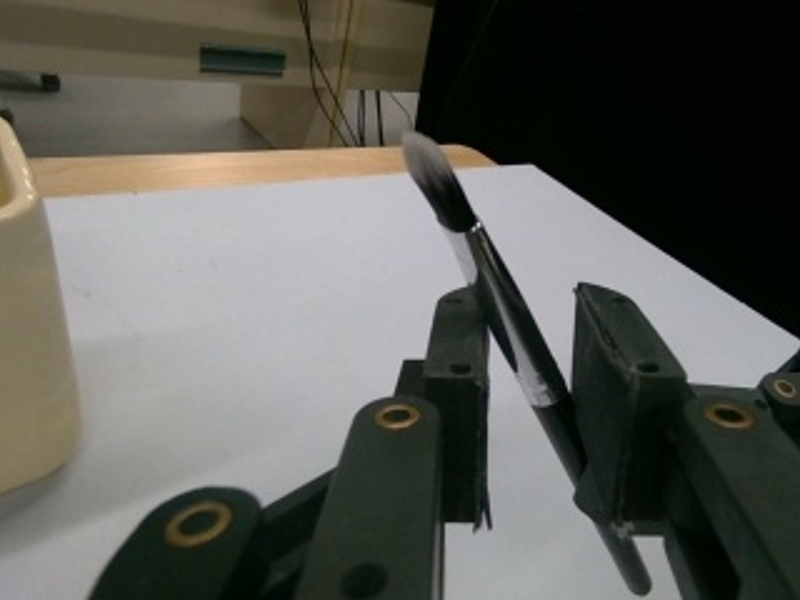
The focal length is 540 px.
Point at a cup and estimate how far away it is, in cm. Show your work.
Location: (13, 418)
Edge pixels: (12, 128), (12, 488)
Size in the image = 488 - 128 = 360 px
True size: about 11.7 cm
Distance = focal length * true size / size in the image = 540 * 11.7 / 360 = 17.6 cm
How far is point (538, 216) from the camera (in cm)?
50.4
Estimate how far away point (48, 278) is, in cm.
15.4
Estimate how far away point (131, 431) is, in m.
0.217
